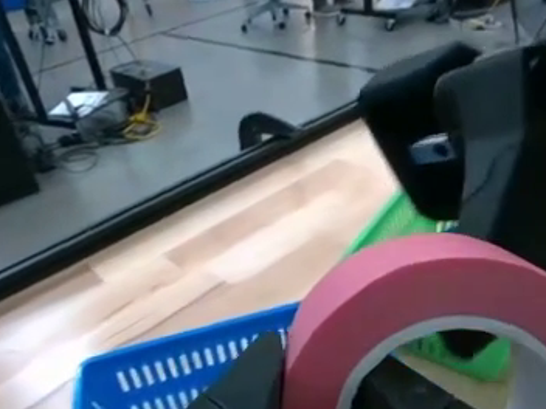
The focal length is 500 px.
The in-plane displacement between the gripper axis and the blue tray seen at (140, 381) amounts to 8.1 centimeters to the left and 10.0 centimeters down.
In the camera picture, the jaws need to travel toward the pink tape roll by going up.
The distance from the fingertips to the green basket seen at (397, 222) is 27.1 centimeters.
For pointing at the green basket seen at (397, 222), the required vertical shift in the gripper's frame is down.
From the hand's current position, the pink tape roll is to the right.
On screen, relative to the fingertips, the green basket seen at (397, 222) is higher.
